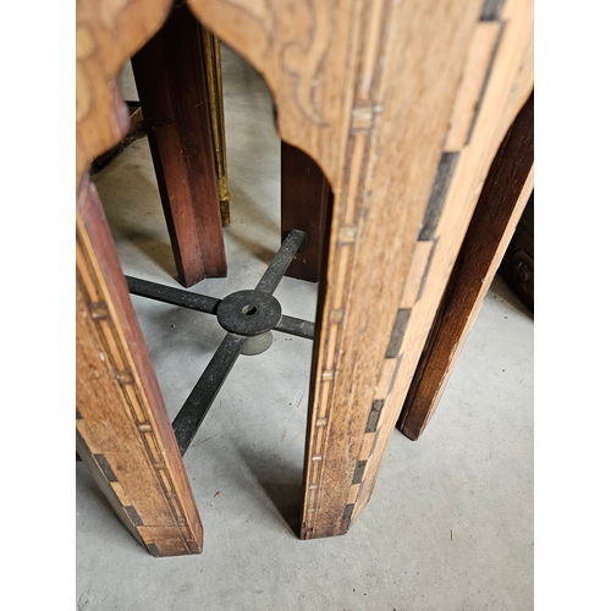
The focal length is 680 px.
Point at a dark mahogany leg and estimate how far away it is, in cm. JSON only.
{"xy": [473, 269], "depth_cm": 60.5}
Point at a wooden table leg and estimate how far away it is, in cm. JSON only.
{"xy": [124, 400], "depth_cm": 47.9}
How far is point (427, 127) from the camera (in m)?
0.37
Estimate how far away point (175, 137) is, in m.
0.82
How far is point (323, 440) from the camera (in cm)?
55.2
